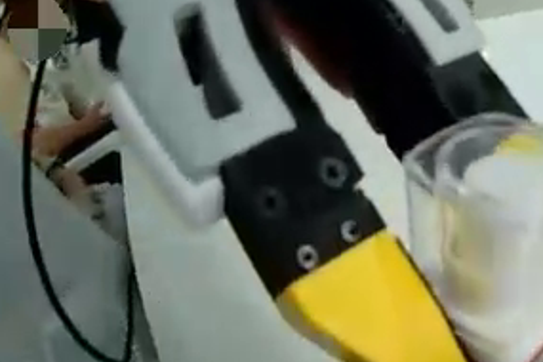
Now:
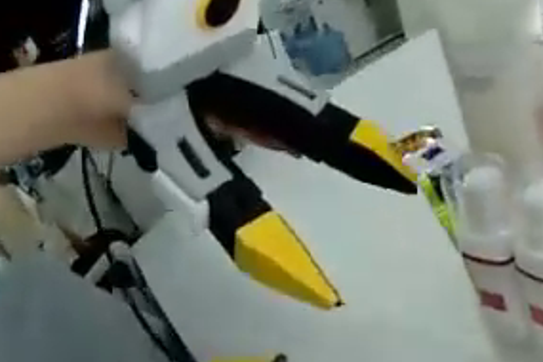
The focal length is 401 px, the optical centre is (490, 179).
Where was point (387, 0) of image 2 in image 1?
out of view
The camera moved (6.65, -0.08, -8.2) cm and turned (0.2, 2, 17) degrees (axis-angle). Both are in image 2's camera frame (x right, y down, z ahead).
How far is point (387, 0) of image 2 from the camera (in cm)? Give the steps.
Same point in image 1: out of view, so can't triangulate
Estimated depth ≈ 356.0 cm
